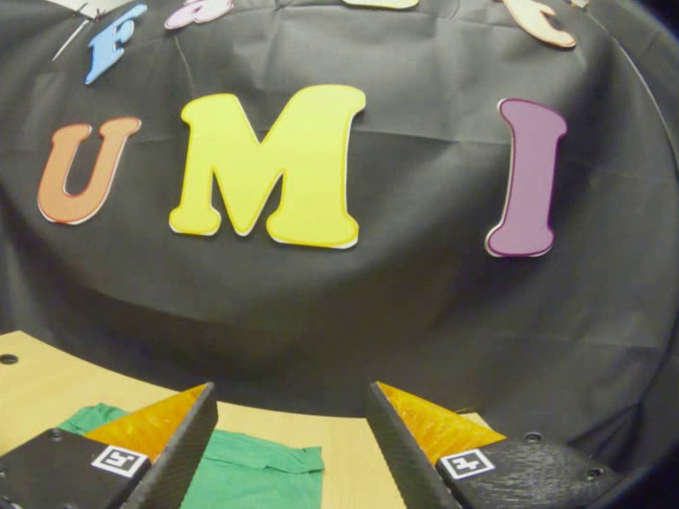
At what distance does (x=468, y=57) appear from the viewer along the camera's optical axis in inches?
17.37

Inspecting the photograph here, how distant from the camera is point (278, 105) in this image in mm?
479

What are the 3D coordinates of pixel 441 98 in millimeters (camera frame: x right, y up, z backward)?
(188, 304, -448)

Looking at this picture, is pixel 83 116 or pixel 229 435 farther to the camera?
pixel 83 116

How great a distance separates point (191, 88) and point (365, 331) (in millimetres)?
647

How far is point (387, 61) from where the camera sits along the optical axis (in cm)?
46.0

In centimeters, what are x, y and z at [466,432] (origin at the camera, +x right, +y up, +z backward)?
(5.1, -7.5, -9.0)

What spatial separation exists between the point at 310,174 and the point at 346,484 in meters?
0.536

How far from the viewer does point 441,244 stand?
459 millimetres

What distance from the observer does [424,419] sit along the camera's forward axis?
106 millimetres

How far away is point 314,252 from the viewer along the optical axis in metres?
0.478

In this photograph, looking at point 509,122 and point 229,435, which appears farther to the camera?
point 509,122

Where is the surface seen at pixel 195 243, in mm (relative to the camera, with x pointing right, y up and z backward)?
(-253, 21, -497)

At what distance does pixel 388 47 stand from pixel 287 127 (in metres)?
0.286

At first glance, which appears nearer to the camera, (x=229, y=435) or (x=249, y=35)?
(x=229, y=435)

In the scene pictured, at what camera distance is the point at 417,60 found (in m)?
0.454

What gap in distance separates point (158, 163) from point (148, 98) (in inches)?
8.52

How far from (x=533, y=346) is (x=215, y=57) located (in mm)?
925

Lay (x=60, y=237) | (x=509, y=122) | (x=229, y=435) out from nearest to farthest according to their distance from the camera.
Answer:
(x=229, y=435), (x=509, y=122), (x=60, y=237)

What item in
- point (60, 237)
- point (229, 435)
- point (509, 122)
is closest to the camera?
point (229, 435)

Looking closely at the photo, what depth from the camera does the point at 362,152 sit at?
0.463 meters

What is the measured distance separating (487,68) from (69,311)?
1.086m

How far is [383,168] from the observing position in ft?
1.509
